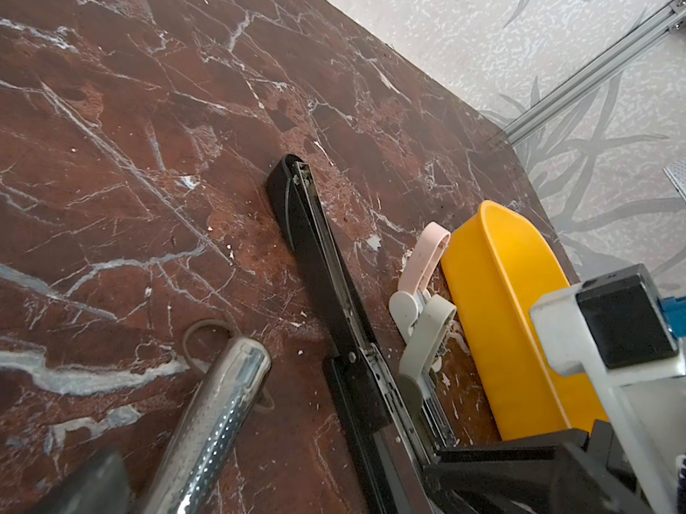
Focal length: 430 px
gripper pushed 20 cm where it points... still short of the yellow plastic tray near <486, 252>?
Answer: yes
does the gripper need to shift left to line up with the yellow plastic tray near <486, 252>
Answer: no
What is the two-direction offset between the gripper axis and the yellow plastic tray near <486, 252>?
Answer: right by 14.1 cm / down by 11.0 cm
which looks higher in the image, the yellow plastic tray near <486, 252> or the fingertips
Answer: the yellow plastic tray near <486, 252>
